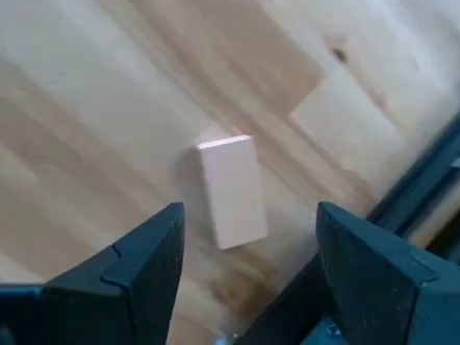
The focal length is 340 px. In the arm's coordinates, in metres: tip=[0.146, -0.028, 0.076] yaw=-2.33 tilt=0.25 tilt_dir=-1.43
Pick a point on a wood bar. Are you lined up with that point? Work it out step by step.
Wood bar: pixel (235, 194)
Where the gripper would land: (219, 167)
Offset right in the image: about 0.009 m
Offset up in the image: about -0.016 m
Image right, in the arm's axes = (cos(yaw), sin(yaw)) = (cos(-2.33), sin(-2.33)) = (-0.688, -0.725)
Image up, in the arm's axes = (-sin(yaw), cos(yaw)) = (0.725, -0.688)
Move = offset right * image right + offset up * image up = 0.009 * (-0.688, -0.725) + (-0.016) * (0.725, -0.688) = (-0.018, 0.004) m
New position = tip + move = (0.146, -0.028) + (-0.018, 0.004) = (0.128, -0.024) m
Distance to move = sqrt((-0.018)^2 + 0.004^2) = 0.018 m
Lined up (within 0.02 m)? 0.018 < 0.02, so yes
